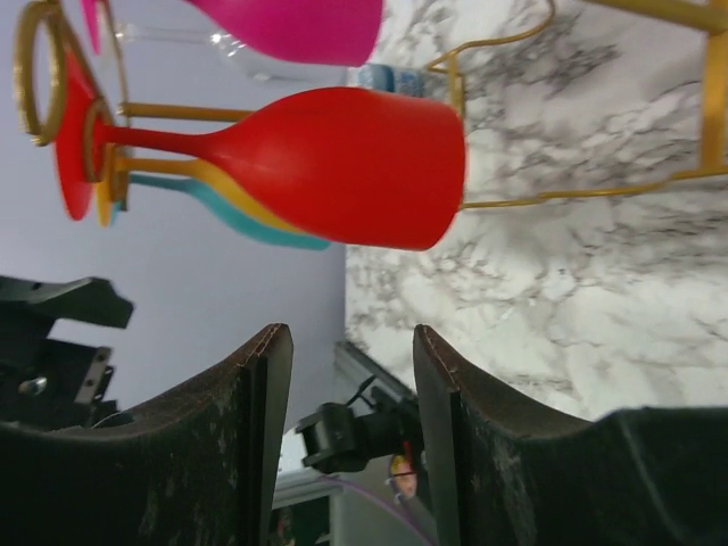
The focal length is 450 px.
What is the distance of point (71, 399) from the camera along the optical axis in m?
0.327

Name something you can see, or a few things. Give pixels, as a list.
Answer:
- red glass (342, 165)

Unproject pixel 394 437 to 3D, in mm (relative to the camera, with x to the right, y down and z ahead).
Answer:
(38, 233, 643)

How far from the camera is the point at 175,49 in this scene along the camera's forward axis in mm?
734

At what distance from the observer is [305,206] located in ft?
0.676

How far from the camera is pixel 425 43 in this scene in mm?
557

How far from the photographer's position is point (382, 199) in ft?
0.676

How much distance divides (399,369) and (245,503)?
1.936 feet

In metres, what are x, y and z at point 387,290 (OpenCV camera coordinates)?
(0.031, 0.022, 0.699)

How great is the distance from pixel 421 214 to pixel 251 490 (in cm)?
14.9

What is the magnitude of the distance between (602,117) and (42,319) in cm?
44.7

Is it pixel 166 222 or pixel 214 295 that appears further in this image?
pixel 214 295

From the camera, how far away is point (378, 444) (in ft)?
2.074

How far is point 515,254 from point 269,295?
54.0 centimetres

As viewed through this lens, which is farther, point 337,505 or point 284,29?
point 337,505

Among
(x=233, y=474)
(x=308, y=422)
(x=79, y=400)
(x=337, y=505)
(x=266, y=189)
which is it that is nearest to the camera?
(x=233, y=474)

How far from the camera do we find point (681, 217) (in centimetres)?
28.8

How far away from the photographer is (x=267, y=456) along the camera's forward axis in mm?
112
